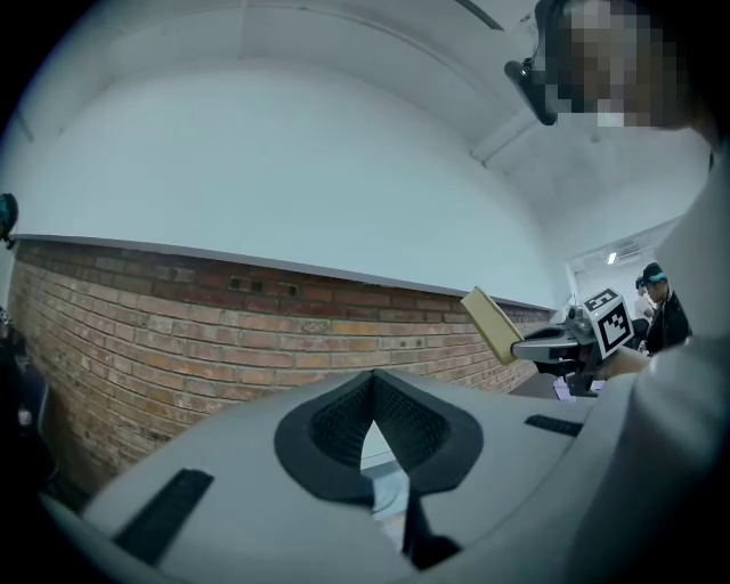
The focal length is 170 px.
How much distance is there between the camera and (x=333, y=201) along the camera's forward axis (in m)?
0.548

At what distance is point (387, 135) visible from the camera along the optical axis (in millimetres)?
781

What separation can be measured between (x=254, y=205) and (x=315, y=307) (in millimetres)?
384

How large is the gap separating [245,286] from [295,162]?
47.8 centimetres

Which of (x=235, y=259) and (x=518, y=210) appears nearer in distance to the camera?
(x=235, y=259)

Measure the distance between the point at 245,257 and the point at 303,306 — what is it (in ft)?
0.809

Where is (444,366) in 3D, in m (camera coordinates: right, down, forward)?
(0.382, 0.383, 0.770)

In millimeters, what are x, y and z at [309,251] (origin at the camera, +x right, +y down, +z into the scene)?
(-166, -110, 480)

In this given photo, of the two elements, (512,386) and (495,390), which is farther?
(512,386)

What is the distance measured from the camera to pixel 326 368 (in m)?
0.561

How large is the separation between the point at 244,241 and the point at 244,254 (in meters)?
0.040

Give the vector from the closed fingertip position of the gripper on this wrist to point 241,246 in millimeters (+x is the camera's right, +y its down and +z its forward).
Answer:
(-350, -169, 291)

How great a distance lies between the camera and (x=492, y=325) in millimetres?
258

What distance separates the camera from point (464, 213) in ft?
2.934

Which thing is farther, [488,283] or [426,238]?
[488,283]

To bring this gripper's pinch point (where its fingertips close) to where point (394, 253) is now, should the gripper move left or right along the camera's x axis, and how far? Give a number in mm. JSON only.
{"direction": "right", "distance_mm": 88}

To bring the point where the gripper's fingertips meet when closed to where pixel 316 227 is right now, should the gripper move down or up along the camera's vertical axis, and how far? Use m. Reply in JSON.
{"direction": "up", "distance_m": 0.245}

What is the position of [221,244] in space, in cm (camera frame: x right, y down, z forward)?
(-39.4, -12.2, 37.9)

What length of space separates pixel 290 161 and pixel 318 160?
11.1 cm

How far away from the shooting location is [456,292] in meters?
0.750

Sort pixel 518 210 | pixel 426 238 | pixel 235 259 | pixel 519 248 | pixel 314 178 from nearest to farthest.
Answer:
pixel 235 259 < pixel 314 178 < pixel 426 238 < pixel 519 248 < pixel 518 210

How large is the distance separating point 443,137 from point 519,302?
148.2 centimetres

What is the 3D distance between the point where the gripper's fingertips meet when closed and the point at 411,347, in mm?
662

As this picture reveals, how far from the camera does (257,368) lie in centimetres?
47.0

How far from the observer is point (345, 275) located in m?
0.561

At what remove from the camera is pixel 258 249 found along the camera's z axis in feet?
1.377

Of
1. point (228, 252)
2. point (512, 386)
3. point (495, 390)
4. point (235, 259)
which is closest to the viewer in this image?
point (228, 252)
